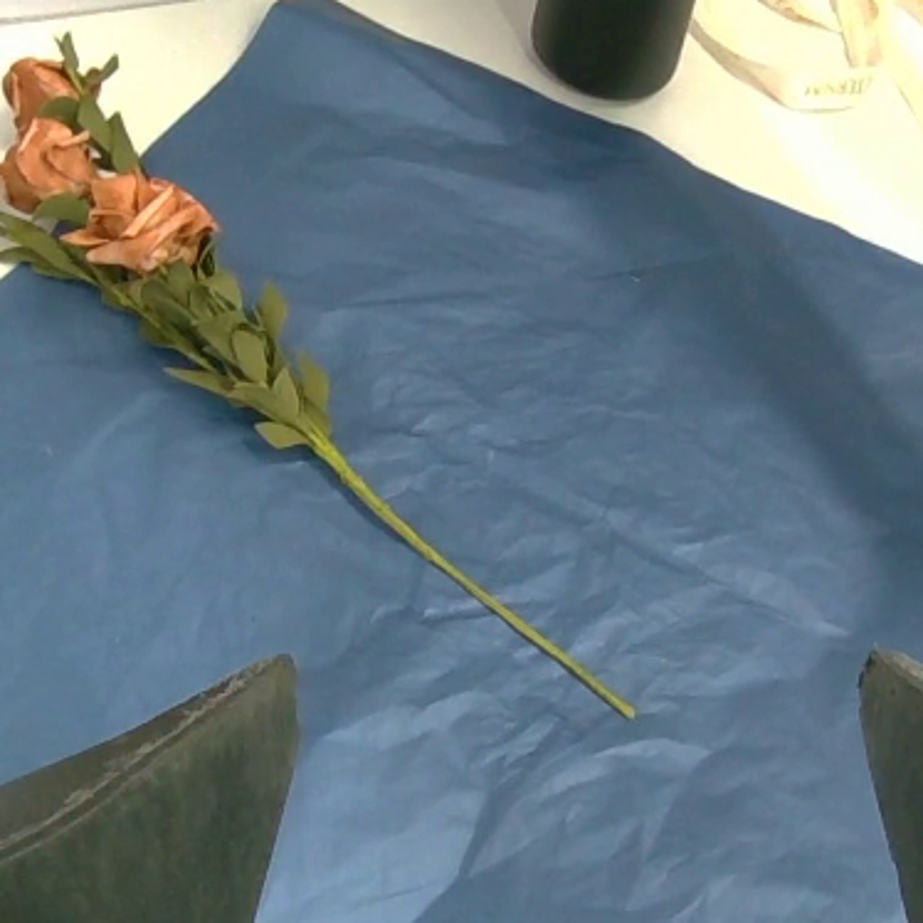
Prompt: Suppose the image is mirrored so that its top and bottom trade places. Is the blue paper at (744, 450) then on the right or left side?
Response: Right

Prompt: For a person standing where the camera is and facing the same way, which hand, left or right, is farther from the blue paper at (744, 450)?
Response: Left

